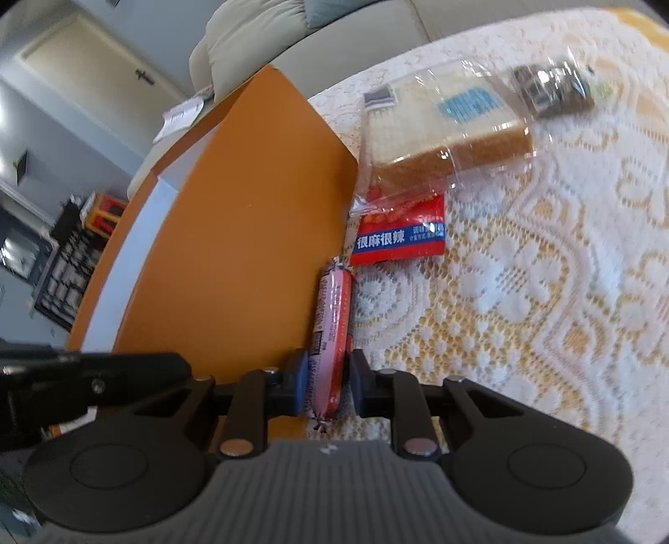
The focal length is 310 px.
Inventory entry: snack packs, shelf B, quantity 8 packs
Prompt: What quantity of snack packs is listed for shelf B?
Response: 8 packs

Prompt: what is distance between the bread at x=447, y=138 and the blurred dark snack at x=551, y=90
[millimetres] Use a full sentence.
Response: The distance of the bread at x=447, y=138 from the blurred dark snack at x=551, y=90 is about 97 millimeters.

Prompt: Checking: how far is the pink sausage stick at x=332, y=327 from my camera right now in millimetres? Use a full sentence.
Response: The z-distance from the camera to the pink sausage stick at x=332, y=327 is 151 millimeters.

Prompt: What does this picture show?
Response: It shows a black gripper closing around a pink wrapped stick next to an orange box on a lace-covered table, with other packaged snacks nearby.

Prompt: Find the depth of the blurred dark snack at x=551, y=90. [millimetres] Use a full sentence.
Response: The camera depth at the blurred dark snack at x=551, y=90 is 142 millimeters.

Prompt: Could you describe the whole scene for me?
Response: A black gripper reaches over a table with a white and yellow lace-patterned cloth, its fingers around a pink wrapped stick beside an open orange box. Further along the table are a red packet, a clear-wrapped piece that looks like bread and a small dark packaged item. A light sofa, a door and some blurry furniture are in the background.

Prompt: is the spot at pixel x=190, y=210 closer than 200 millimeters to the camera
True or false?
Response: True

